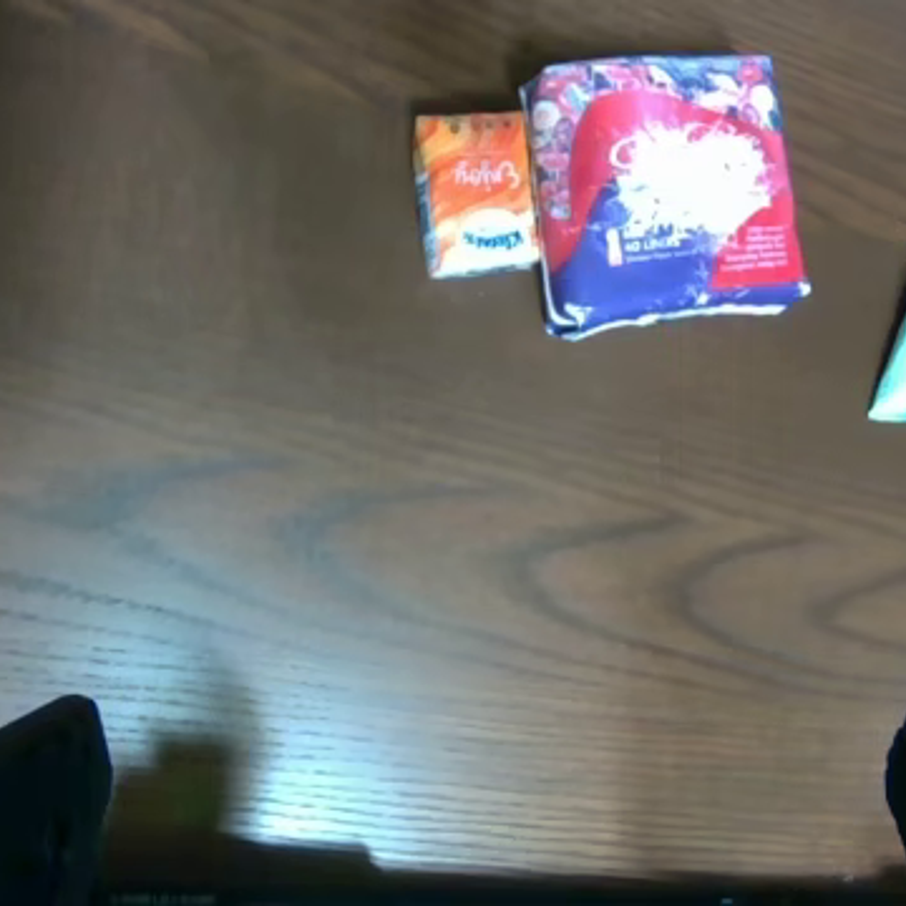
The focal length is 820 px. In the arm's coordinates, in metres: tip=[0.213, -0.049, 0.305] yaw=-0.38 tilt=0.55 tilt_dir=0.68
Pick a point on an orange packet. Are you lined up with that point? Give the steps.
Orange packet: pixel (471, 152)
Where the gripper would land: (304, 528)
Gap right in the image ≈ 0.070 m
Gap up in the image ≈ 0.182 m
Image right, in the arm's axes = (cos(yaw), sin(yaw)) = (cos(-0.38), sin(-0.38)) = (0.929, -0.371)
Image up, in the arm's axes = (-sin(yaw), cos(yaw)) = (0.371, 0.929)
Move = gap right × image right + gap up × image up = 0.070 × (0.929, -0.371) + 0.182 × (0.371, 0.929) = (0.133, 0.143) m
Target = tip + move = (0.213, -0.049) + (0.133, 0.143) = (0.346, 0.094) m
Length of the move = √(0.133² + 0.143²) = 0.195 m
Lined up (within 0.02 m)? 0.195 ≥ 0.02, so no
